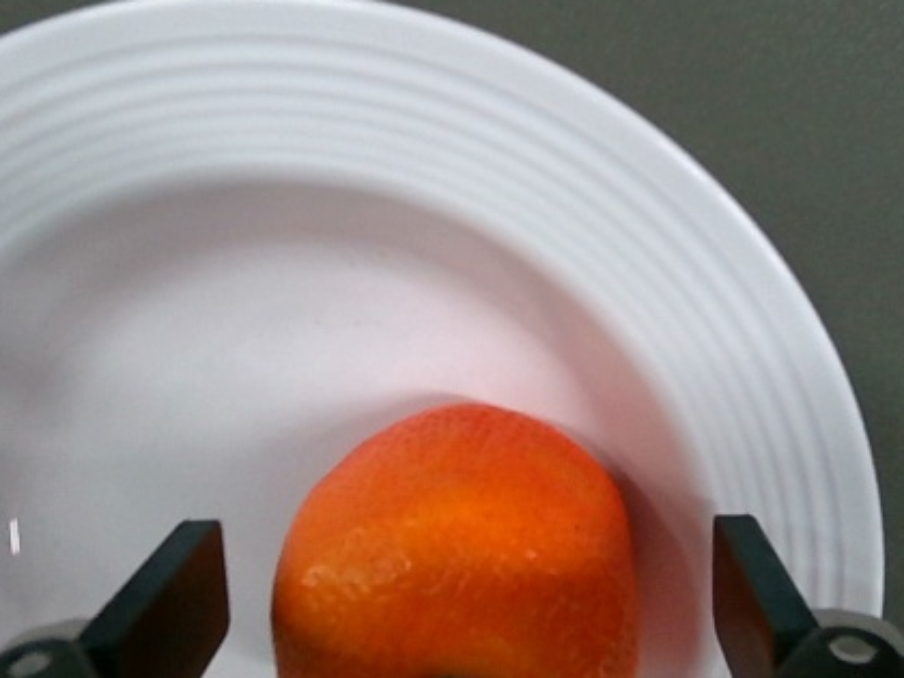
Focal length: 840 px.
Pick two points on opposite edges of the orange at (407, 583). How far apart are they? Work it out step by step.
True span ~ 6.3 cm
Opposite edges: (274, 583), (638, 583)
Apparent span = 638 - 274 = 364 px
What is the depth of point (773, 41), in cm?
16.3
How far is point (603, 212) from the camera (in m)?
0.147
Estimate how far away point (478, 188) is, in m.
0.148
